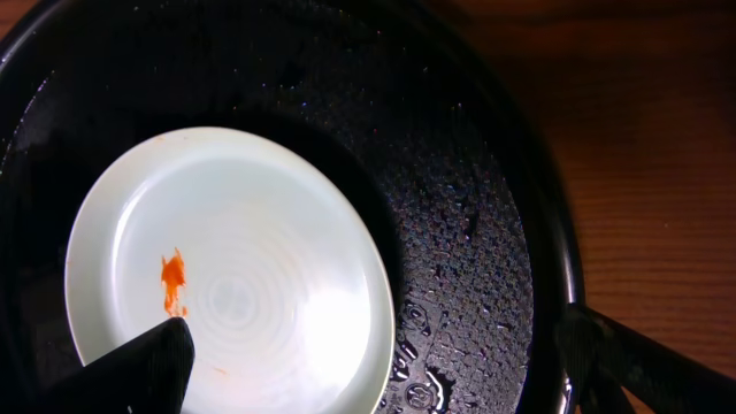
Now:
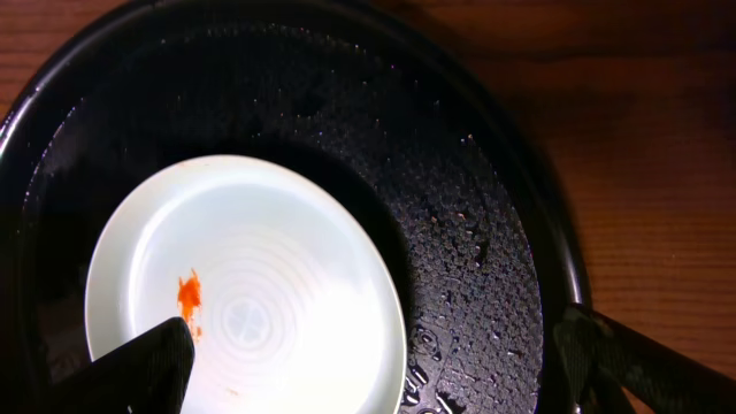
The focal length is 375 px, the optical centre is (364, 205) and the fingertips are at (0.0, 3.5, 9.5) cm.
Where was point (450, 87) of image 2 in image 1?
[441, 54]
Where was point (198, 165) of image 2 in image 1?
[178, 138]
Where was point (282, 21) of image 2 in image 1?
out of view
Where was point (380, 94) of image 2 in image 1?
[365, 62]
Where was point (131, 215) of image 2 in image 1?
[109, 192]
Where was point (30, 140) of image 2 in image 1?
out of view
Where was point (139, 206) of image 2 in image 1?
[117, 182]
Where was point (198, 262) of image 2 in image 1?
[181, 242]
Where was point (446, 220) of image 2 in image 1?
[435, 192]
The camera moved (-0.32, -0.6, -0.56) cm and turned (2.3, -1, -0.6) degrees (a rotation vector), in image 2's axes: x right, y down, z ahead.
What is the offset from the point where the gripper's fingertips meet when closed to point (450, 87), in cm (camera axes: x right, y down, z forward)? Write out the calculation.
Match in image 1: (441, 54)
Lens distortion: small, but the shift is too small to rely on once the turn is undone
Depth ≈ 16.7 cm
Right of the camera = (x - centre x) · depth / focal length = (450 - 364) · 16.7 / 375 = 3.8 cm
Down from the camera = (y - centre y) · depth / focal length = (87 - 205) · 16.7 / 375 = -5.3 cm
Offset = (right, down, depth) - fingertips = (3.8, -5.3, 16.7) - (0.0, 3.5, 9.5) = (3.8, -8.8, 7.2) cm
Is that point where the fingertips would close? no
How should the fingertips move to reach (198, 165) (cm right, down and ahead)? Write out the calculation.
Match in image 1: (178, 138)
Lens distortion: small
Corrected for the turn = (178, 138) rotated by (-2.3, 1, 0.6) degrees = (188, 152)
Parallax in y = 152 - 165 = -13 px
Pixels from centre = 152 - 205 = -53 px
Depth = (focal length · move down - pixels from centre · move ahead) / parallax = (375 · (-0.6) - (-53) · (-0.56)) / (-13) = (-225 - 29.68) / (-13) = -254.68 / (-13) = 19.6 cm
Right of the camera = (x - centre x) · depth / focal length = (198 - 364) · 19.6 / 375 = -8.7 cm
Down from the camera = (y - centre y) · depth / focal length = (165 - 205) · 19.6 / 375 = -2.1 cm
Offset = (right, down, depth) - fingertips = (-8.7, -2.1, 19.6) - (0.0, 3.5, 9.5) = (-8.7, -5.6, 10.1) cm
Is that point where the fingertips would close? no
